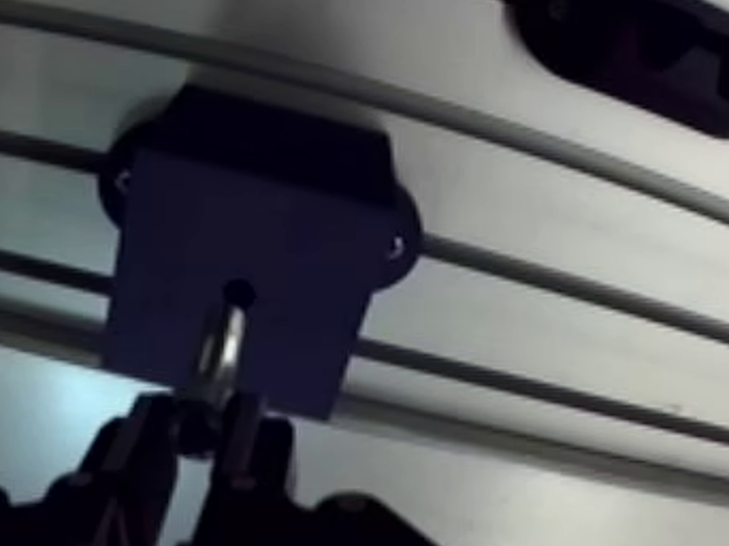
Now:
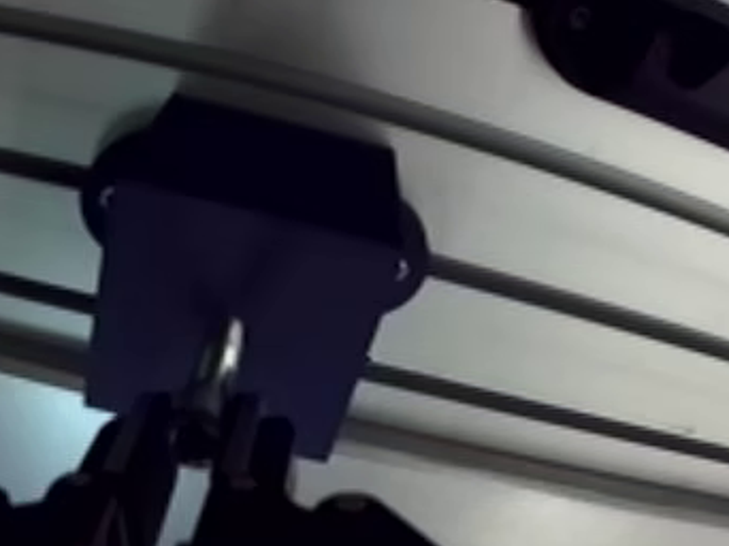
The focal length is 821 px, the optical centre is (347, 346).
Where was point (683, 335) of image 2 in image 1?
[666, 314]
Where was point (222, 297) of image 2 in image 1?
[233, 260]
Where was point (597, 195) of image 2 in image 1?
[580, 177]
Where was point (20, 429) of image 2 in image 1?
[35, 406]
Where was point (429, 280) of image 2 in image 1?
[422, 259]
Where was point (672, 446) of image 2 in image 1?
[659, 424]
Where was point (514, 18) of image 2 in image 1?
[499, 12]
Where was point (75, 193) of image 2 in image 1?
[94, 178]
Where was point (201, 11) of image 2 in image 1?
[212, 8]
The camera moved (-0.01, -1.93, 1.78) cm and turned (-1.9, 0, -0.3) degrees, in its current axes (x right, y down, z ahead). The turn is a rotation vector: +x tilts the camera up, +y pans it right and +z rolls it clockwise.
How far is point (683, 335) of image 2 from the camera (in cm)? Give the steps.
In image 1: (666, 314)
Lens distortion: too large to triangulate
Estimated depth ≈ 30.7 cm
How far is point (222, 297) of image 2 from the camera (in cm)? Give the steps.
In image 1: (233, 260)
Lens distortion: small
Without the rotation = (233, 260) rotated by (1.9, 0, 0.3) degrees = (233, 232)
Shift in y = 232 - 297 = -65 px
Pixels from centre = 232 - 346 = -114 px
Depth = (focal length × move down - pixels from centre × move ahead) / shift = (821 × (-1.93) - (-114) × 1.78) / (-65) = (-1584.53 - (-202.92)) / (-65) = -1381.61 / (-65) = 21.3 cm
